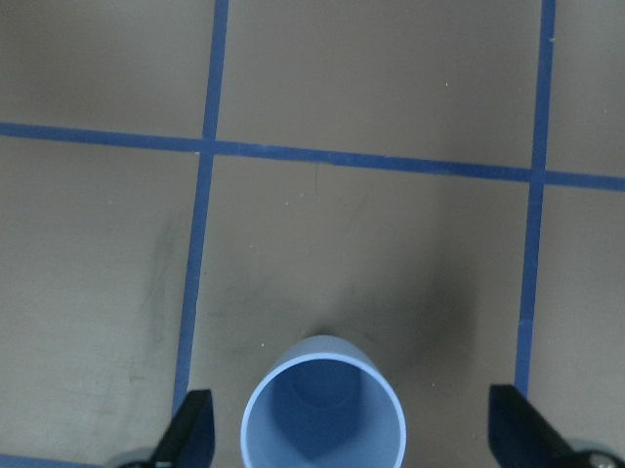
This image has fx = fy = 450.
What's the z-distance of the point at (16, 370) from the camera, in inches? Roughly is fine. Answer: It's about 13 inches away.
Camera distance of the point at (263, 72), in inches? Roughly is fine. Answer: The depth is 13 inches.
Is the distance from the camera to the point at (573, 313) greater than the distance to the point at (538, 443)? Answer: yes
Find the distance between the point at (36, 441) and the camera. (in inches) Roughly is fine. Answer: The depth is 13 inches.
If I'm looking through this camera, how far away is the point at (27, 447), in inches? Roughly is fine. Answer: Approximately 13 inches.
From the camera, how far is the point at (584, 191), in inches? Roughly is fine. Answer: Approximately 13 inches.
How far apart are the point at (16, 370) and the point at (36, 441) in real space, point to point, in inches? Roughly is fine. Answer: approx 2 inches
